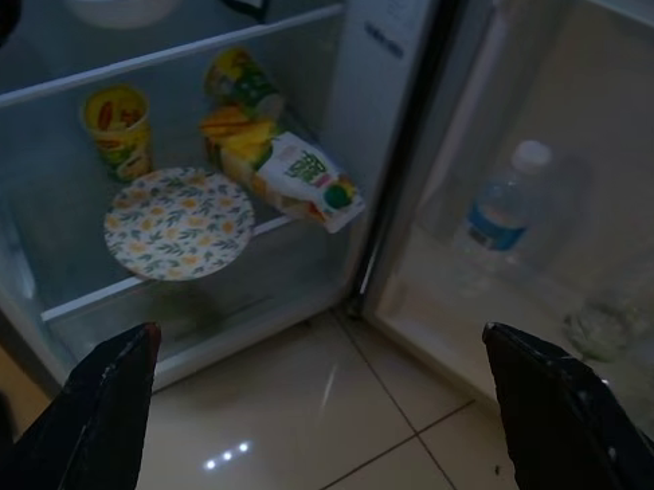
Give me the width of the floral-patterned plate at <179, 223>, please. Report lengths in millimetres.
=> 149mm
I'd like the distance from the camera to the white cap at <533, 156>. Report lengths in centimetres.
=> 39.3cm
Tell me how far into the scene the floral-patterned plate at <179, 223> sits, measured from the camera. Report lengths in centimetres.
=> 54.7cm
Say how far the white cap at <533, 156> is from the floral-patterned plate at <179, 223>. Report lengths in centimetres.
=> 33.1cm
